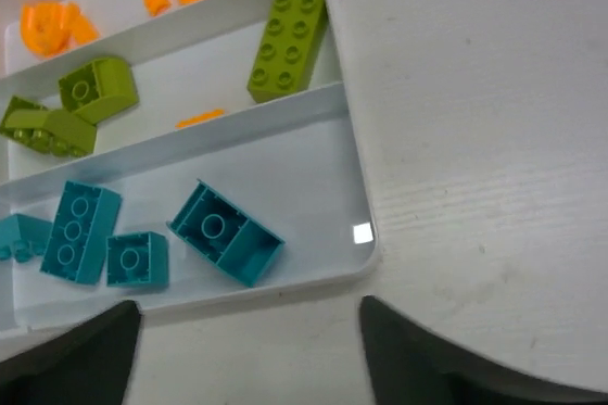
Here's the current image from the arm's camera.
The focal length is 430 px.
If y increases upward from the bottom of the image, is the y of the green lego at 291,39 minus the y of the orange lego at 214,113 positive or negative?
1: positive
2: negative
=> 1
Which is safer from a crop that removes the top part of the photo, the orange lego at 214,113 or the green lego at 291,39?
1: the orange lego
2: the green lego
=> 1
